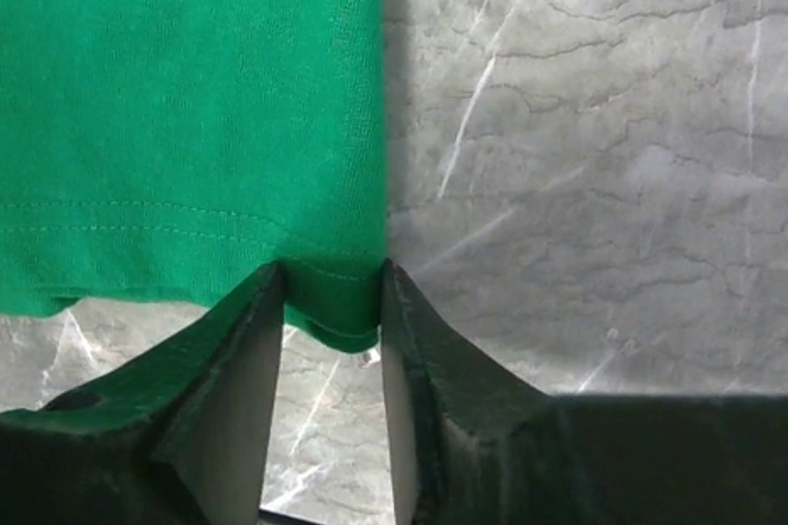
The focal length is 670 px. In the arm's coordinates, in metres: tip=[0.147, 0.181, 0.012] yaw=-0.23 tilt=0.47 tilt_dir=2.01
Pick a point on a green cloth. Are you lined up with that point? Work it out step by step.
Green cloth: pixel (90, 17)
Going straight down, the gripper lands at: (329, 282)
Error right in the image ≈ -0.049 m
Error up in the image ≈ 0.055 m
Image right, in the arm's axes = (cos(yaw), sin(yaw)) = (cos(-0.23), sin(-0.23)) = (0.974, -0.228)
Image up, in the arm's axes = (-sin(yaw), cos(yaw)) = (0.228, 0.974)
Move = error right × image right + error up × image up = -0.049 × (0.974, -0.228) + 0.055 × (0.228, 0.974) = (-0.035, 0.065) m
Goal = tip + move = (0.147, 0.181) + (-0.035, 0.065) = (0.112, 0.246) m
Length of the move = √((-0.035)² + 0.065²) = 0.074 m
Lined up (within 0.02 m)? 0.074 ≥ 0.02, so no
